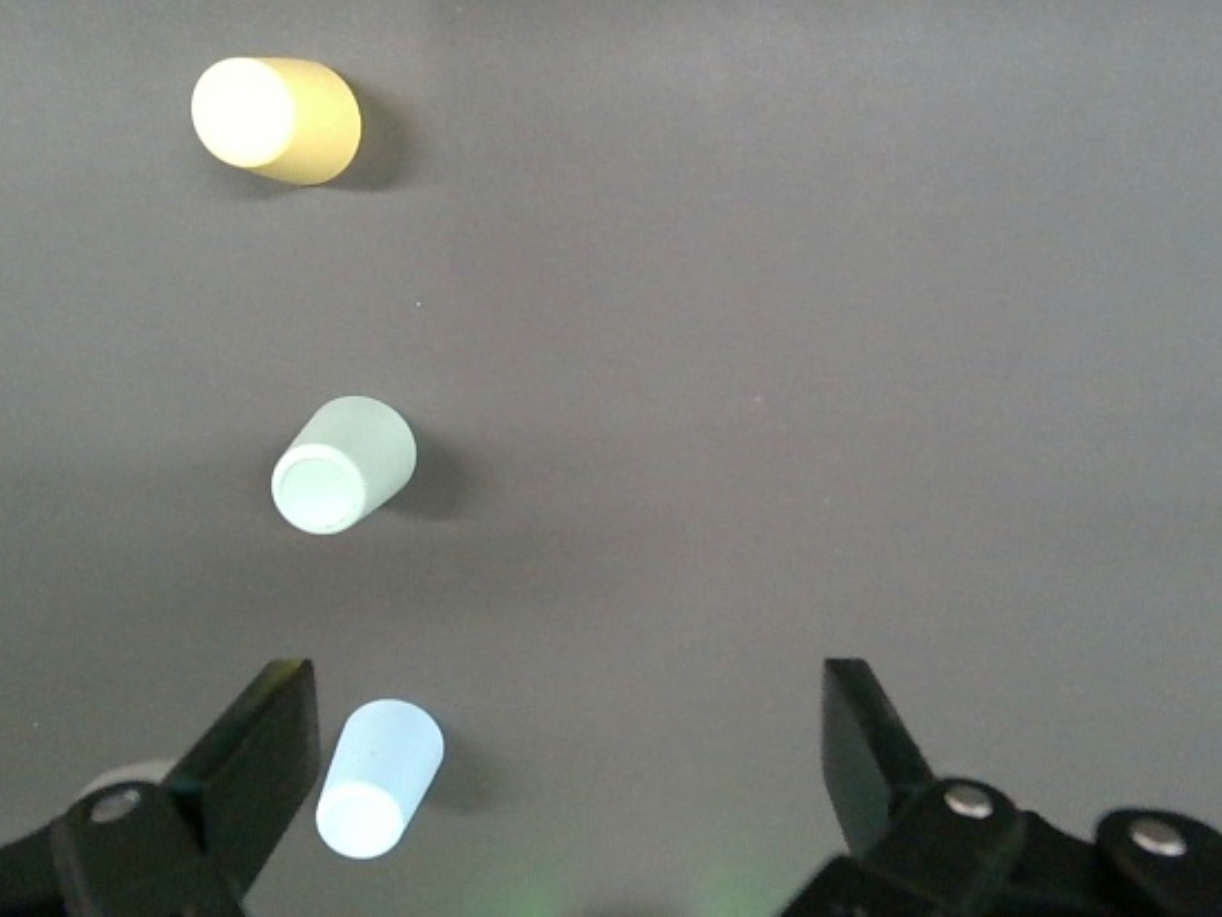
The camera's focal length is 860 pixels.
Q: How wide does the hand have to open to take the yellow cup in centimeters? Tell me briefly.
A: The span of the yellow cup from edge to edge is 6 cm.
